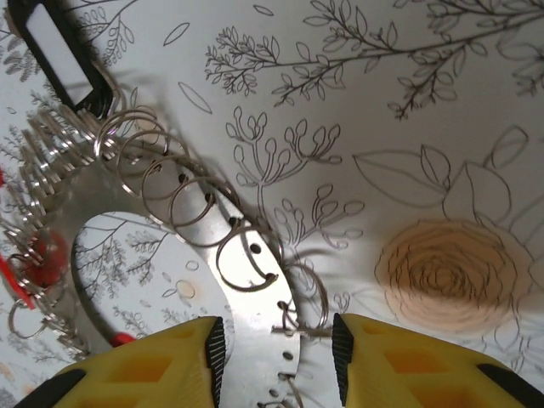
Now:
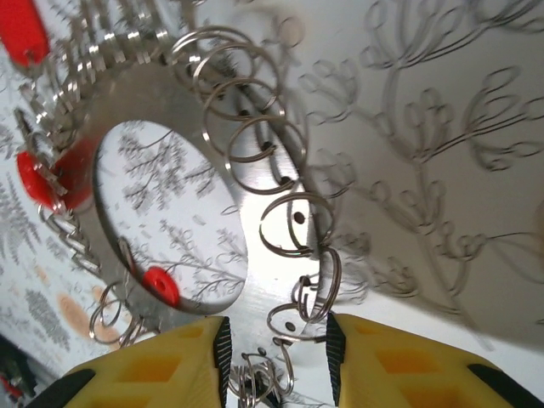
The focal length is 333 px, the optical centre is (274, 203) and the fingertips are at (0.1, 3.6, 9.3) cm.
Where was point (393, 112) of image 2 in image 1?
[266, 214]
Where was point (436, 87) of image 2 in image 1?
[287, 198]
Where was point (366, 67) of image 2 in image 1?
[242, 185]
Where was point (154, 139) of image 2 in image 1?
[97, 242]
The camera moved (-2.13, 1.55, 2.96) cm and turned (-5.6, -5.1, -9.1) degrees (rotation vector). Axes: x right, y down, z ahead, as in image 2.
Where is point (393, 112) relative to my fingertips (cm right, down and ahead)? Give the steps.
Same point in image 1: (266, 214)
Lens distortion: small
Without the rotation = (266, 214) rotated by (5.6, 5.1, 9.1) degrees = (297, 182)
Parallax in x = 297 - 393 = -96 px
Pixels from centre = 297 - 274 = 23 px
Depth = (focal length * move right - pixels from centre * move ahead) / parallax = (333 * (-2.13) - 23 * 2.96) / (-96) = (-709.29 - 68.08) / (-96) = -777.37 / (-96) = 8.1 cm
Right of the camera = (x - centre x) * depth / focal length = (393 - 274) * 8.1 / 333 = 2.9 cm
Down from the camera = (y - centre y) * depth / focal length = (112 - 203) * 8.1 / 333 = -2.2 cm
Offset = (right, down, depth) - fingertips = (2.9, -2.2, 8.1) - (0.1, 3.6, 9.3) = (2.8, -5.8, -1.2) cm
Between the fingers? no
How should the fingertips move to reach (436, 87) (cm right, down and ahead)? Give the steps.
Same point in image 1: (287, 198)
Lens distortion: small
Without the rotation = (287, 198) rotated by (5.6, 5.1, 9.1) degrees = (320, 170)
Parallax in x = 320 - 436 = -116 px
Pixels from centre = 320 - 274 = 46 px
Depth = (focal length * move right - pixels from centre * move ahead) / parallax = (333 * (-2.13) - 46 * 2.96) / (-116) = (-709.29 - 136.16) / (-116) = -845.45 / (-116) = 7.3 cm
Right of the camera = (x - centre x) * depth / focal length = (436 - 274) * 7.3 / 333 = 3.6 cm
Down from the camera = (y - centre y) * depth / focal length = (87 - 203) * 7.3 / 333 = -2.5 cm
Offset = (right, down, depth) - fingertips = (3.6, -2.5, 7.3) - (0.1, 3.6, 9.3) = (3.5, -6.1, -2.0) cm
Between the fingers? no
